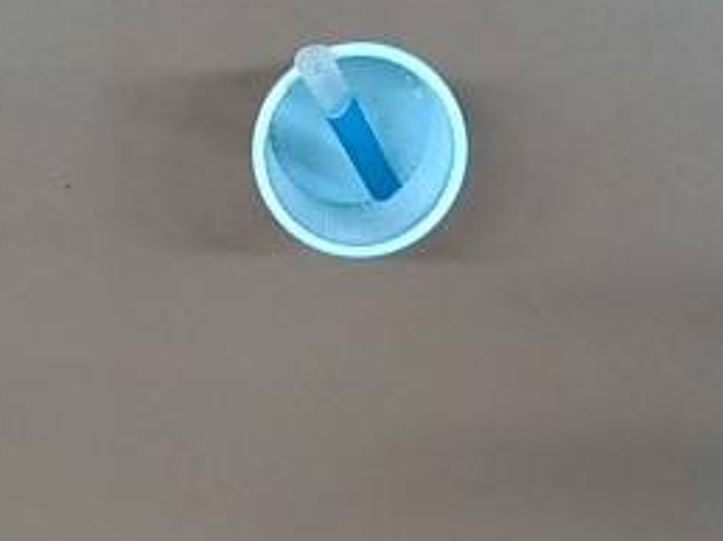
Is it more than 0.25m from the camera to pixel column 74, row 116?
Yes
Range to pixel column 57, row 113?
It's 0.542m away.
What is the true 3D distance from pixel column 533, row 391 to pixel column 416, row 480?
About 0.082m.
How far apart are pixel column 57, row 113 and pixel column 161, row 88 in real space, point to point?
Looks like 0.054m.
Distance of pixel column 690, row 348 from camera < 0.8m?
Yes
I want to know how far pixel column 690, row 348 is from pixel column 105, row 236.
I'd say 0.317m.
